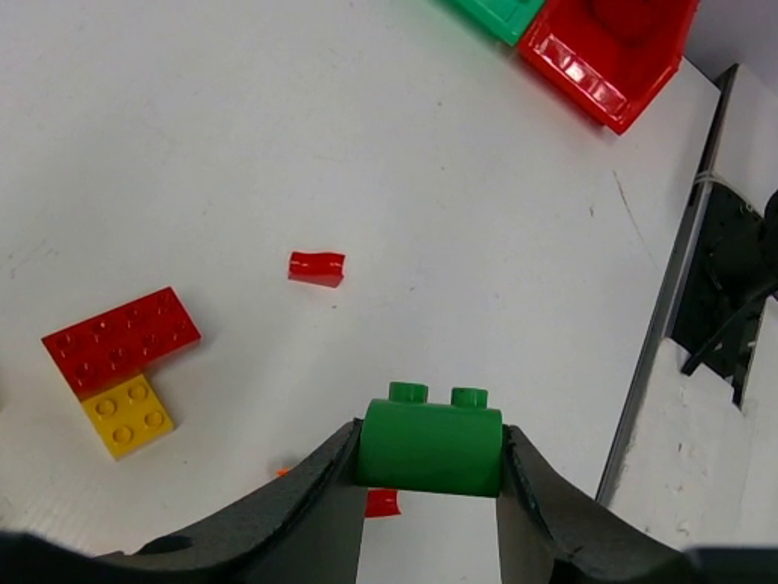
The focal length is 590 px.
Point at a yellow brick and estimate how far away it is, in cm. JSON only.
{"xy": [130, 415], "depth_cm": 30.0}
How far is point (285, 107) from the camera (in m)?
0.405
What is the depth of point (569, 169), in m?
0.514
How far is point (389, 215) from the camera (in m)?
0.421
